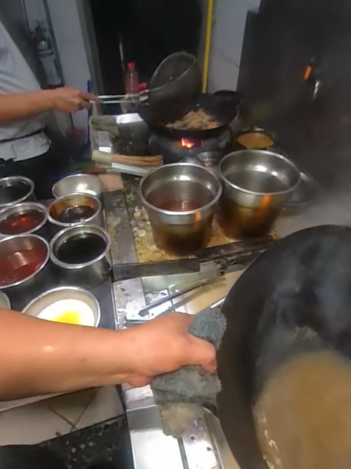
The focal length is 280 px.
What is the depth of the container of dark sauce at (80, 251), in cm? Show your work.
Edge pixels: (80, 224), (80, 286)
Physical size ≈ 17.5 cm
Apparent size = 286 - 224 = 62 px
Depth = focal length · physical size / apparent size = 280 · 17.5 / 62 = 79.0 cm
